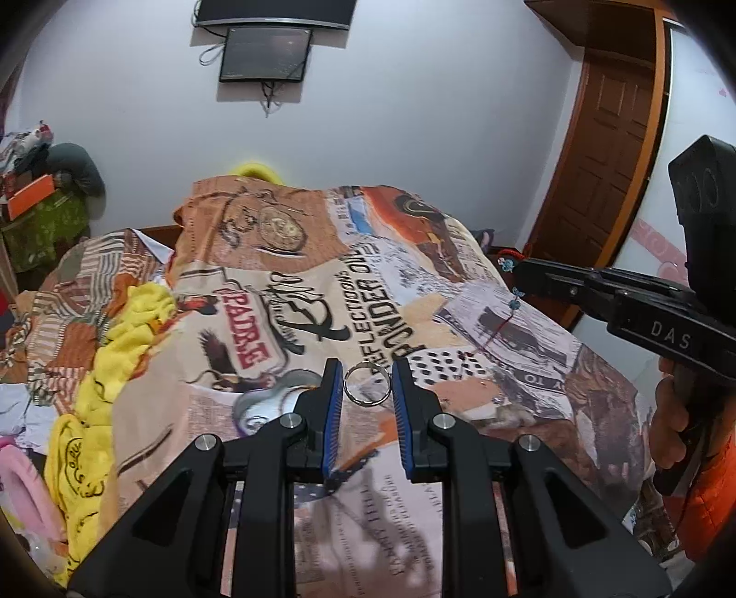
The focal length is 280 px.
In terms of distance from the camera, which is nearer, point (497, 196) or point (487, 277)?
point (487, 277)

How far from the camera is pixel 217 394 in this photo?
0.249m

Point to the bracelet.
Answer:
(514, 304)

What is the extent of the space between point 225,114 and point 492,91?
1.539 metres

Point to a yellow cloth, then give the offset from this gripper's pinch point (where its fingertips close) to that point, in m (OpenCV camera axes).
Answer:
(133, 322), offset (-0.393, 0.008, 0.219)

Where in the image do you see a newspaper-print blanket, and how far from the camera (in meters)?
(368, 286), 0.453 meters

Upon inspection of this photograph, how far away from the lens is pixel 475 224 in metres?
1.948

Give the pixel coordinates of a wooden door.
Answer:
[607,152]

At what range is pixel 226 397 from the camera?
25.3 centimetres

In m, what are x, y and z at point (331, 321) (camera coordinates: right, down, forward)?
(-0.049, 0.032, 0.367)

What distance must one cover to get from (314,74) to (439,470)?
4.926 ft

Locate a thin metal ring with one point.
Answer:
[368,384]

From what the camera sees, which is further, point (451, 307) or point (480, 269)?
point (480, 269)

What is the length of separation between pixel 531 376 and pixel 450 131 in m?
1.573

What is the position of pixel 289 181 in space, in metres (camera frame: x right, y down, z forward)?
(-0.420, -0.607, 1.363)

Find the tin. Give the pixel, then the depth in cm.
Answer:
(276, 402), 25.0 cm

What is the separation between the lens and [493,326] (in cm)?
41.4

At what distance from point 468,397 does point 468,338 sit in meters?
0.096

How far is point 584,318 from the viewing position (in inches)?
42.89

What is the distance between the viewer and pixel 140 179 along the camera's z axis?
1012 mm

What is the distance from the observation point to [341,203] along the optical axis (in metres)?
0.837

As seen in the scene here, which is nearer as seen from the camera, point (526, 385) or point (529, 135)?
point (526, 385)

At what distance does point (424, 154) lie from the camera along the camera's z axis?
148.7cm
